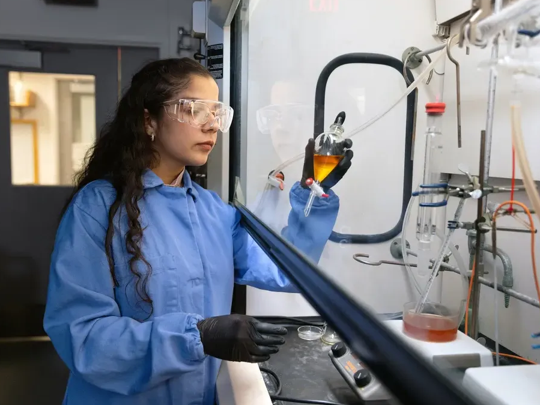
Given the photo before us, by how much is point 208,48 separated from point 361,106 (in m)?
0.64

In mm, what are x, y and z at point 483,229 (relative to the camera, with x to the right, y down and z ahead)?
(353, 44, 705)

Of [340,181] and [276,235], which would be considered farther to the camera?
[340,181]

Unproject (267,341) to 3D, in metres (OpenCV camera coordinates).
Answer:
(0.00, 0.26, 0.77)

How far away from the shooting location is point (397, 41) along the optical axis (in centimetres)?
122

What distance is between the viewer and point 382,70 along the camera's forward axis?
49.4 inches

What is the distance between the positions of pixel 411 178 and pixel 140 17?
7.11ft

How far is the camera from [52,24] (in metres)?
2.51

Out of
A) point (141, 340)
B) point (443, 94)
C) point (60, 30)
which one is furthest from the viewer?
point (60, 30)

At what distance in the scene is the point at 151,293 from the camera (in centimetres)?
91

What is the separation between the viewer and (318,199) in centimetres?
110

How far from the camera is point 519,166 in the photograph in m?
0.38

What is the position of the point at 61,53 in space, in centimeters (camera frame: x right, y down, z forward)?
(-132, -94, 260)

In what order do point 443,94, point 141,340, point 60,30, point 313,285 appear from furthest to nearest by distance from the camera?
point 60,30, point 443,94, point 141,340, point 313,285

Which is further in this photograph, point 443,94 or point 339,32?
point 339,32

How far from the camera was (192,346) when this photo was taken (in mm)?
771

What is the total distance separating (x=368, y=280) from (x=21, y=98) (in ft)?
8.40

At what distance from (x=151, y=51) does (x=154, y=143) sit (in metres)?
1.90

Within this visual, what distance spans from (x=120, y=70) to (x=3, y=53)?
691 mm

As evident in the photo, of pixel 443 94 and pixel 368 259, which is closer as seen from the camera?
pixel 443 94

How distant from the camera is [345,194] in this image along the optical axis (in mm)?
1299

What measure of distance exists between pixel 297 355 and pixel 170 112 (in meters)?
0.71

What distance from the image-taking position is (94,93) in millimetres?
2679
